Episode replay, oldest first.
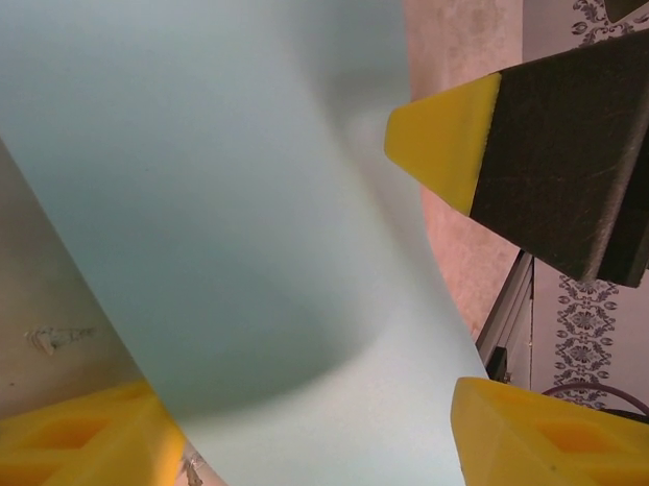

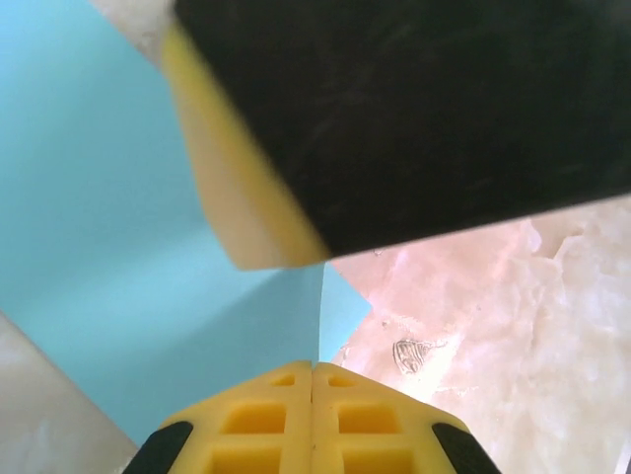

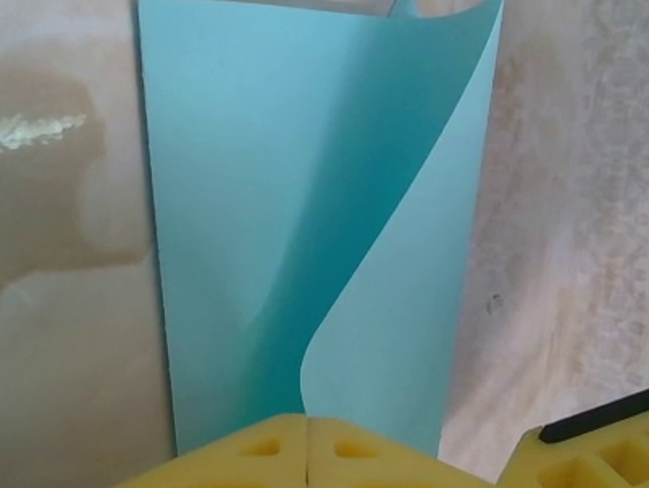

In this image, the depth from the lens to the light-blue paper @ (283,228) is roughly 0.103 meters.
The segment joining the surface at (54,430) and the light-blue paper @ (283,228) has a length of 0.045 meters.
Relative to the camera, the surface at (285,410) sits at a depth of 0.107 meters.
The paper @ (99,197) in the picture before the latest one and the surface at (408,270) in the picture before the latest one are 0.134 meters apart.
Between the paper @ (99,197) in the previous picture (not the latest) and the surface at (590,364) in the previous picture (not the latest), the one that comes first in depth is the paper @ (99,197) in the previous picture (not the latest).
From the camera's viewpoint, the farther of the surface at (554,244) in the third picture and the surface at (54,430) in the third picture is the surface at (554,244) in the third picture.
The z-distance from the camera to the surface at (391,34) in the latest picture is 0.117 meters.
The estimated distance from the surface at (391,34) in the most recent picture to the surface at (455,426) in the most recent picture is 0.115 meters.
